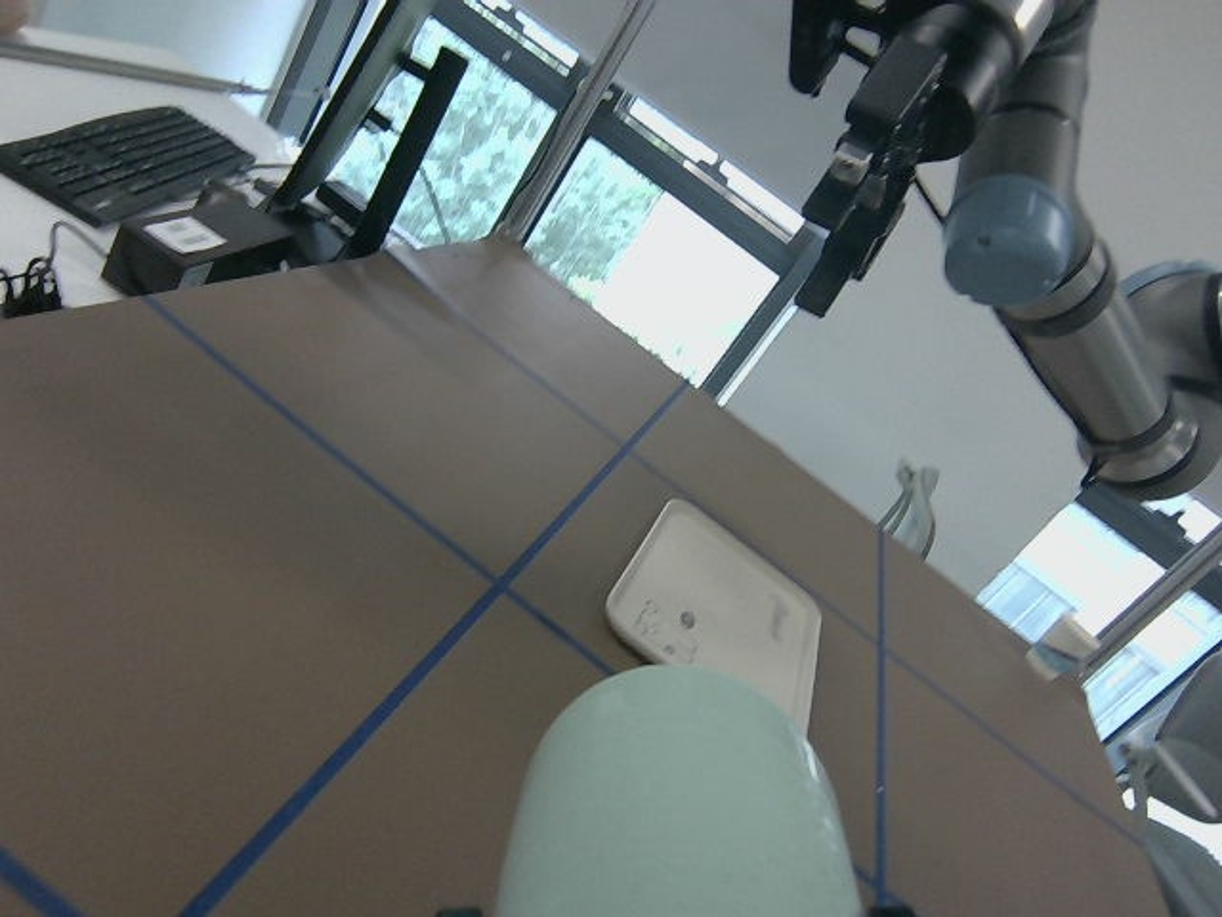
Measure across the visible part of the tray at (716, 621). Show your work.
Real size ≈ 23.4 cm
Edge pixels: (630, 558), (814, 674)
Apparent size = √((814 − 630)² + (674 − 558)²) = 218 px
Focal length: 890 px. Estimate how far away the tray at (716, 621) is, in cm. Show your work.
Depth = focal length × real size / apparent size = 890 × 23.4 / 218 = 95.5 cm
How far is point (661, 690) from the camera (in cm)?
17.9
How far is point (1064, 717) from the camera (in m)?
1.267
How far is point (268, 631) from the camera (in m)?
0.564
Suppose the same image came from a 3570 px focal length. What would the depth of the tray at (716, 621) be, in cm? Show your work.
Depth = focal length × real size / apparent size = 3570 × 23.4 / 218 = 383.2 cm
